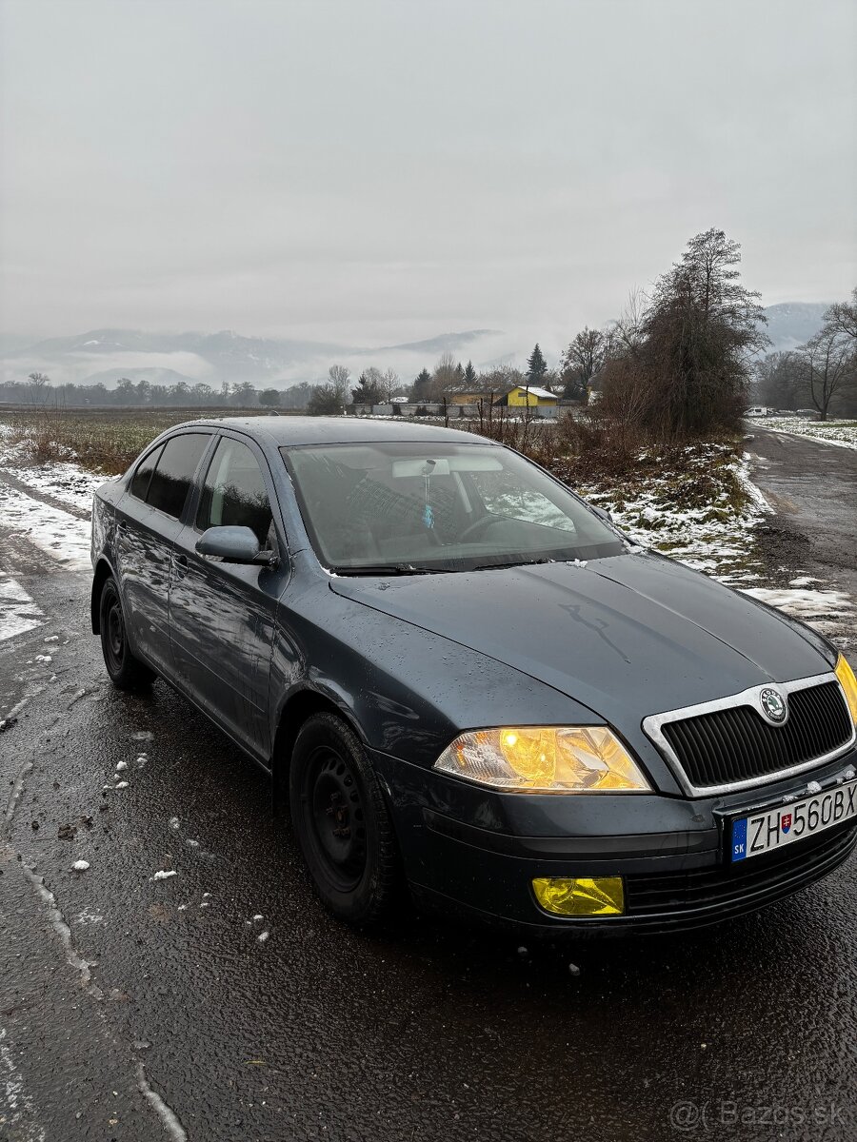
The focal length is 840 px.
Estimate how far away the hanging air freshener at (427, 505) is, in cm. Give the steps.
Endpoints: (429, 459), (428, 529)
Actual size ≈ 29.4 cm
Size in the image = √((429 - 428)² + (529 - 459)²) = 70 px
Depth = focal length · actual size / size in the image = 840 · 29.4 / 70 = 352.8 cm
